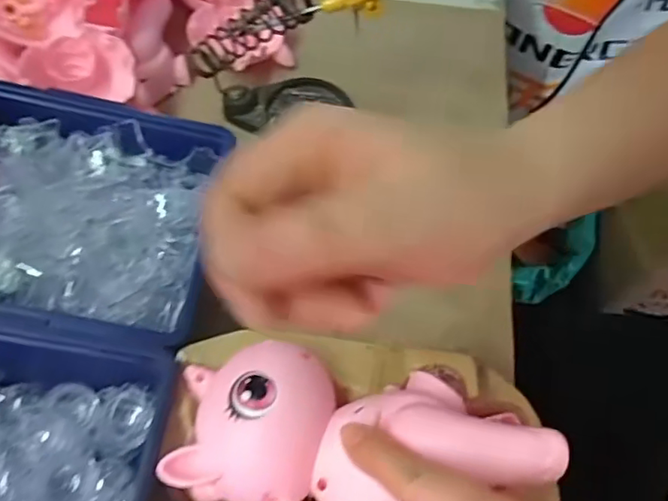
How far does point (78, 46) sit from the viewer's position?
361 mm

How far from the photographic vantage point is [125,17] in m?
0.386

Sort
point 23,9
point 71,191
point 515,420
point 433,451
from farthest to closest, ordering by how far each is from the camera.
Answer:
point 23,9
point 71,191
point 515,420
point 433,451

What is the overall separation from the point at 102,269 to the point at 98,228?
2.4 centimetres

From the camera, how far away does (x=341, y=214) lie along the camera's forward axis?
153 mm

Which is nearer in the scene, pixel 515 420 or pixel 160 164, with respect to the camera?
pixel 515 420

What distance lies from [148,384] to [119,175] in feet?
0.403

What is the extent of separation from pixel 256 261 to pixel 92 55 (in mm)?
297

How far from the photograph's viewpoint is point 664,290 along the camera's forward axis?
839 millimetres

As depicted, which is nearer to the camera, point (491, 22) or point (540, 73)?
point (491, 22)

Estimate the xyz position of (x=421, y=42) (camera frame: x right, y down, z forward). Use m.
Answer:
(0.071, -0.172, 0.470)

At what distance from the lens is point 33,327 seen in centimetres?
25.8

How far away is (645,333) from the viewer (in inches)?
18.82

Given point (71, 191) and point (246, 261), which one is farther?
point (71, 191)

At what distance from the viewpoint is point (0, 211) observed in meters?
0.288

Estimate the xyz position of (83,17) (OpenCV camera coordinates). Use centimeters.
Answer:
(-16.3, -15.1, 35.3)

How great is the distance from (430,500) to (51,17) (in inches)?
14.79

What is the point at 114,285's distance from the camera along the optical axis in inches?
11.84

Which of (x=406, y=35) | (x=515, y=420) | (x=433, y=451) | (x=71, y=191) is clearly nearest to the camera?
(x=433, y=451)

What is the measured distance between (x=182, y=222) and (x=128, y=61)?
123mm

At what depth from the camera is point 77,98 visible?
32.7 cm

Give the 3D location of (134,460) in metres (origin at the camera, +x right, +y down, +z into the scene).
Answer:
(-0.096, 0.101, 0.269)

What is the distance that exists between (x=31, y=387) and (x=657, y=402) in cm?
45.6
